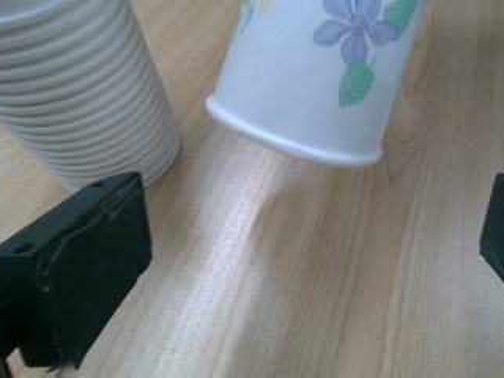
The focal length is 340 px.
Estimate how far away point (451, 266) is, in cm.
16.5
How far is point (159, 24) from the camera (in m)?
0.266
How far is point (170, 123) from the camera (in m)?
0.186
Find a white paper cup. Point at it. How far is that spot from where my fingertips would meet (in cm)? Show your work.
Where the fingertips would meet: at (323, 211), depth ≈ 11.4 cm
White paper cup: at (309, 82), depth ≈ 10.1 cm
Forward = object depth - fingertip depth = 10.1 - 11.4 = -1.3 cm
Right of the fingertips ≈ -0.5 cm
Down from the fingertips ≈ -3.9 cm
Distance = sqrt(forward^2 + right^2 + down^2) = sqrt((-1.3)^2 + (-0.5)^2 + (-3.9)^2) = 4.1 cm
